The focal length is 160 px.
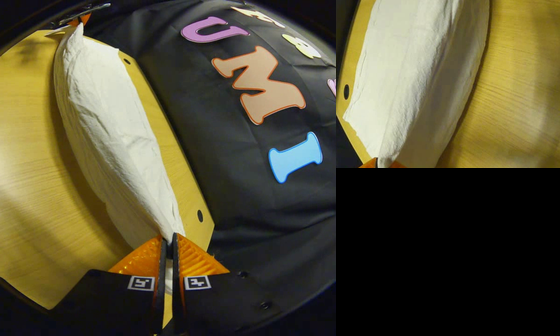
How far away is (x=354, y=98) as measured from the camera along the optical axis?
1.390 feet

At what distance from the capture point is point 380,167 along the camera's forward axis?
0.099m

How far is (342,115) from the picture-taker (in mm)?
499

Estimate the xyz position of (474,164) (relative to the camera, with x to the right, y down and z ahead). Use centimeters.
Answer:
(4.3, 10.9, 18.0)

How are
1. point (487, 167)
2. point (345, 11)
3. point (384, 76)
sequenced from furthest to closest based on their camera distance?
point (345, 11) > point (384, 76) > point (487, 167)

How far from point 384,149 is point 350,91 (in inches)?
17.84

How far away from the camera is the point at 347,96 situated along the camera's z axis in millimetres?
487

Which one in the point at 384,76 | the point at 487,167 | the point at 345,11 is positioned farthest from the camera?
the point at 345,11

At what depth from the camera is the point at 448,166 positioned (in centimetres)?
20.1

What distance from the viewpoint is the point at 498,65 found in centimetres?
18.1

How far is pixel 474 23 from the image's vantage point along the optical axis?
169mm

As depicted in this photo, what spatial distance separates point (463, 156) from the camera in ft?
0.628

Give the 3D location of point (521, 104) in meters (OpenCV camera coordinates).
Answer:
(0.081, 0.022, 0.161)

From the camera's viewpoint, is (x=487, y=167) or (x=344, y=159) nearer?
(x=487, y=167)

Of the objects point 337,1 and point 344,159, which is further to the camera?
point 344,159

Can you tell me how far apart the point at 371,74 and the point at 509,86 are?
323mm

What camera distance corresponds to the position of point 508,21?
17.3 centimetres

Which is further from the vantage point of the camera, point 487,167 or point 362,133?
point 362,133

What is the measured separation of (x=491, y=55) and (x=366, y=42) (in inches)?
14.61

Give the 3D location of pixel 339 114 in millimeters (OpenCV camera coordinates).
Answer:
(-425, 139, 526)

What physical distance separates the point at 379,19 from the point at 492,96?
36.1 cm

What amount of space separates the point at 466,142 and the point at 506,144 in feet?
0.175

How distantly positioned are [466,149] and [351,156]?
70.8 centimetres
